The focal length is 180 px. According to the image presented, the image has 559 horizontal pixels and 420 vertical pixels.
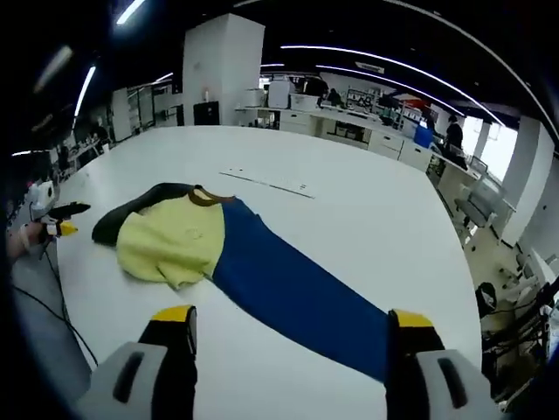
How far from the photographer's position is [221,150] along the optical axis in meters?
0.67

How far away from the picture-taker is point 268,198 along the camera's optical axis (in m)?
0.42

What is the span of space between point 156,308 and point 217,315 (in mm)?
97

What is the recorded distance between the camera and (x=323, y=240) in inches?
12.96

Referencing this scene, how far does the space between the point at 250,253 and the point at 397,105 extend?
239.76 inches

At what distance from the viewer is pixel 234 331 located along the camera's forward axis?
0.640 ft

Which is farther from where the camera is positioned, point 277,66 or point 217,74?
point 277,66

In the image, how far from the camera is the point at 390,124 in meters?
4.16

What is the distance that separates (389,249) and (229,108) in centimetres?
290.6

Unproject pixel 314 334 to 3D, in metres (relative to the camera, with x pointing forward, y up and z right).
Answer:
(0.197, -0.134, 0.030)

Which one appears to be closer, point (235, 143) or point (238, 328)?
point (238, 328)

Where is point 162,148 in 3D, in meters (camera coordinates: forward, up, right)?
(0.731, 0.403, -0.664)

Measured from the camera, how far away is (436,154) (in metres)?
1.54

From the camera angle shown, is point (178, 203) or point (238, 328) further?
point (178, 203)

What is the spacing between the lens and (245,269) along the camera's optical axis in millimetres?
258

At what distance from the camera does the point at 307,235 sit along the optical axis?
335mm

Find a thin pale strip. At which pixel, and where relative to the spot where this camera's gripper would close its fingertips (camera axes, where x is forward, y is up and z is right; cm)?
(266, 182), offset (34.7, 16.9, -7.1)

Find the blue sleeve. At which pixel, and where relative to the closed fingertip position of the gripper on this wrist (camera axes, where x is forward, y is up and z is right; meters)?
(293, 289), offset (0.117, -0.033, -0.006)

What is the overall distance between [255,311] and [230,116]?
2.93 meters
